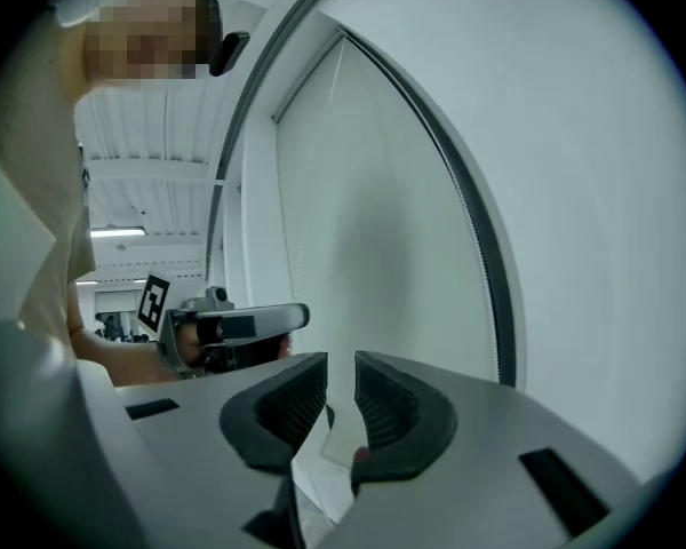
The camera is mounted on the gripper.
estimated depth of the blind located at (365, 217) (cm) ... 45.9
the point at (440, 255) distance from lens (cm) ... 32.2
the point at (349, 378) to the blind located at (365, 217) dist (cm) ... 48.6
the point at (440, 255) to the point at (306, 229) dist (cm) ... 50.6
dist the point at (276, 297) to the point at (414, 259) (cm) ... 60.7
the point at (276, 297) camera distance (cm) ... 73.9
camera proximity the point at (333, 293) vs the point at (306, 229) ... point at (333, 293)
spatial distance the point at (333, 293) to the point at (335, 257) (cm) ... 11.4
